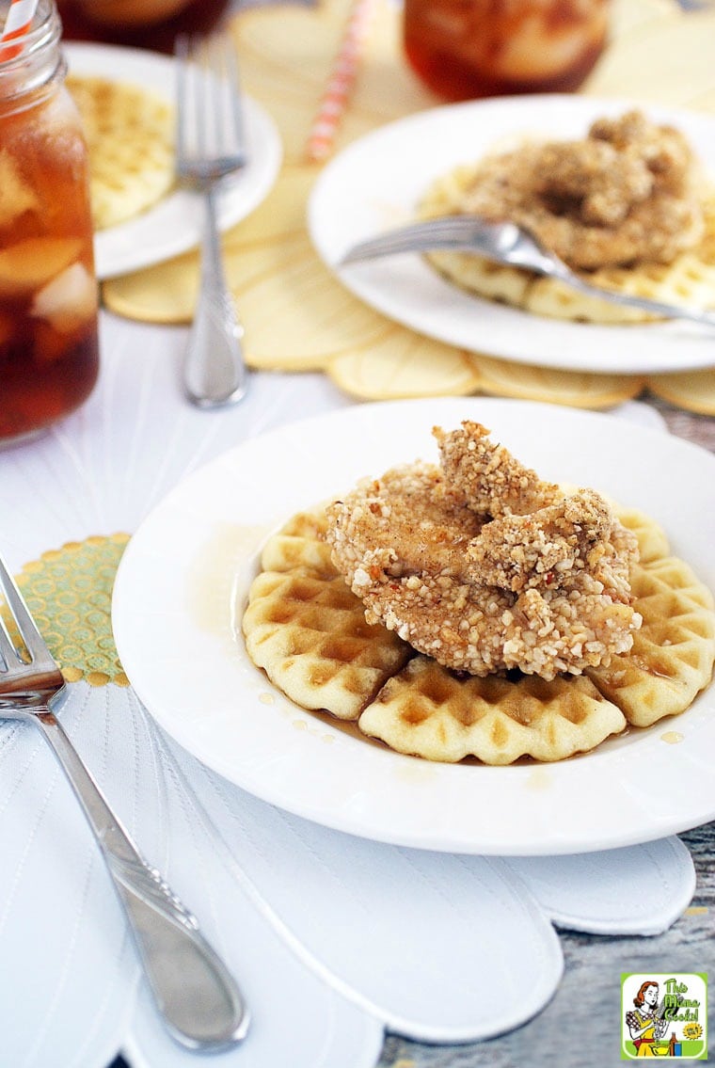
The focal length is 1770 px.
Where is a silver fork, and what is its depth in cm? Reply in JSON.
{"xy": [207, 172], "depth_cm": 74.8}
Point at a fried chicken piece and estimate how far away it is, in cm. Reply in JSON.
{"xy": [486, 562], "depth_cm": 52.7}
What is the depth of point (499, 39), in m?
0.805
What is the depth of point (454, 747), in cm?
51.4
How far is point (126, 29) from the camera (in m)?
0.913
